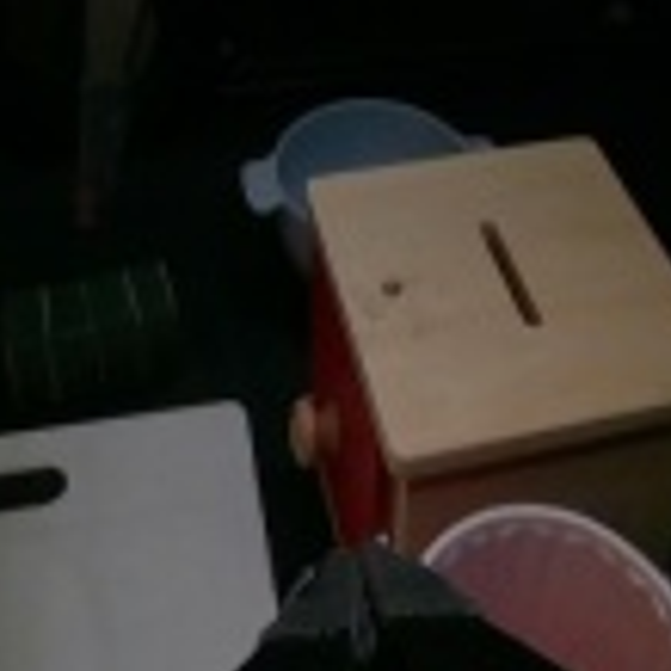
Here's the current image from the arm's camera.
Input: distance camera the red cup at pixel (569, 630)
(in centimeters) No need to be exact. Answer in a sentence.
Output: The camera is separated from the red cup at pixel (569, 630) by 34 centimeters.
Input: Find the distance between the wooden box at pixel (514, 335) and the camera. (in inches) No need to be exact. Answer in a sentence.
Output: Measured from the camera, the wooden box at pixel (514, 335) is 15 inches away.
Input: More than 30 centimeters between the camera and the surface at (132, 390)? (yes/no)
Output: yes
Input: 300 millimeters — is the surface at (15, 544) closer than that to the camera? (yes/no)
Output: no
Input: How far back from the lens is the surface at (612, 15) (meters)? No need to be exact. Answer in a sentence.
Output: Relative to the camera, the surface at (612, 15) sits at a depth of 0.80 meters.
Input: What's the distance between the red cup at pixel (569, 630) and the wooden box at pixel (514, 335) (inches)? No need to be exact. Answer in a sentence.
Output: The distance separating the red cup at pixel (569, 630) and the wooden box at pixel (514, 335) is roughly 4 inches.
